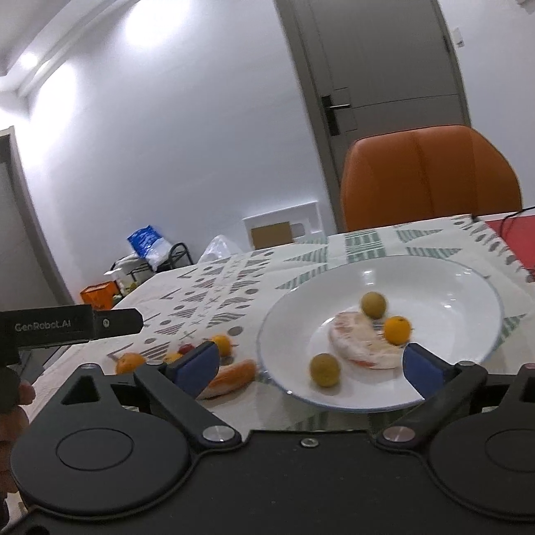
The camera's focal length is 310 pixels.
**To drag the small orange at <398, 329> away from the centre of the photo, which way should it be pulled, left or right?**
right

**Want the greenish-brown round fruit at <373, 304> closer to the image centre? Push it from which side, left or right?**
right

